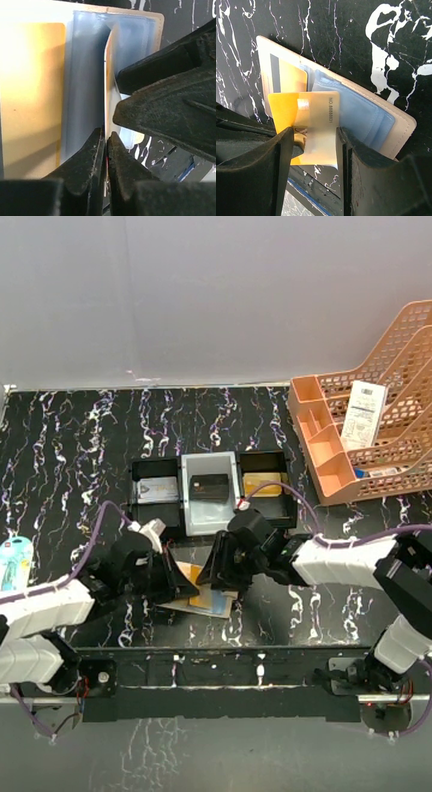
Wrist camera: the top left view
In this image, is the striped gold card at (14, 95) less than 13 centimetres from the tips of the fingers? yes
